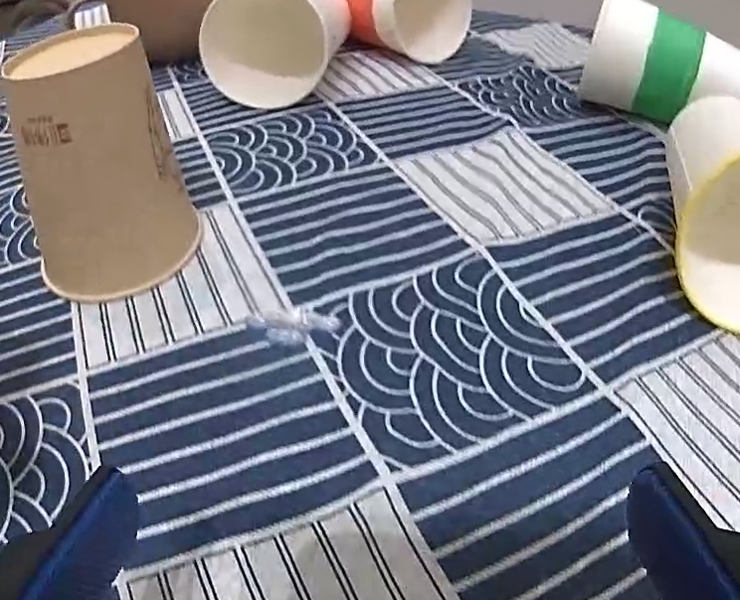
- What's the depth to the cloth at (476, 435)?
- ~6.6 inches
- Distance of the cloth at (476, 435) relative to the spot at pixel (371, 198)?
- ~4.9 inches
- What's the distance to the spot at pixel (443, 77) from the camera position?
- ~14.1 inches
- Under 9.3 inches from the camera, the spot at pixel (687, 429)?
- yep
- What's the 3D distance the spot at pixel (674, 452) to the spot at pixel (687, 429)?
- ~0.4 inches
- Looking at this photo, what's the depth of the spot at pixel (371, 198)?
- ~10.1 inches
